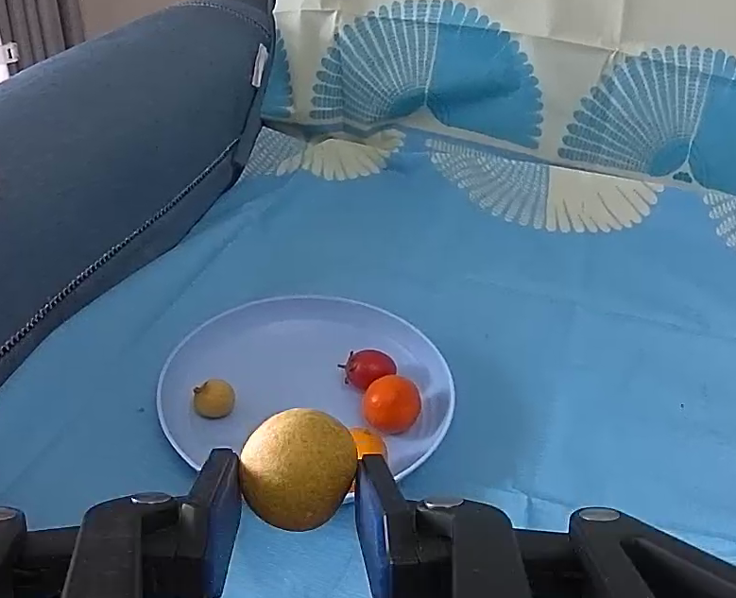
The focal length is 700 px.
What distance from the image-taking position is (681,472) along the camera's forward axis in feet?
1.430

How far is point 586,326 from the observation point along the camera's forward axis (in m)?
0.563

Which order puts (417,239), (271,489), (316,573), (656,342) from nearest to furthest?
(271,489)
(316,573)
(656,342)
(417,239)

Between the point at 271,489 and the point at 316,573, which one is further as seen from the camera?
the point at 316,573

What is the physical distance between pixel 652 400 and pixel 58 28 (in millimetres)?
1081

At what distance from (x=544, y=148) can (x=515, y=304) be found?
0.825 ft

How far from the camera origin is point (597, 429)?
1.548 feet

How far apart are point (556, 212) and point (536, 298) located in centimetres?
14.5

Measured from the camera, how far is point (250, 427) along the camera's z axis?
0.461 m

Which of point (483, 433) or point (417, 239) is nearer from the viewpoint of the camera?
point (483, 433)

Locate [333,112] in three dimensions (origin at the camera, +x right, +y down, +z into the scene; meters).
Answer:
(-0.037, -0.215, 0.800)

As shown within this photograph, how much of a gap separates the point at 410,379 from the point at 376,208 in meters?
0.256

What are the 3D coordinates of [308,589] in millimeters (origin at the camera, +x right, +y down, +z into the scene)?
(-31, 161, 370)

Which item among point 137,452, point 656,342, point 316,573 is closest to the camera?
point 316,573

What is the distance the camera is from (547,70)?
2.359 ft

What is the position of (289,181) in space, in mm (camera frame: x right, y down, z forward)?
(-82, -123, 736)

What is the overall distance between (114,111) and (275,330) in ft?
0.830

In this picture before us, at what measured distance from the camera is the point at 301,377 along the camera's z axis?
19.70 inches

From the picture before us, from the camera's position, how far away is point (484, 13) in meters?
0.714

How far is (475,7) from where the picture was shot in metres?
0.714

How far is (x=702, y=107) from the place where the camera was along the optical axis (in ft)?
2.248

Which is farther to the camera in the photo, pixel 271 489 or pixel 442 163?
pixel 442 163

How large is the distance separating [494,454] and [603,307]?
19.8 cm
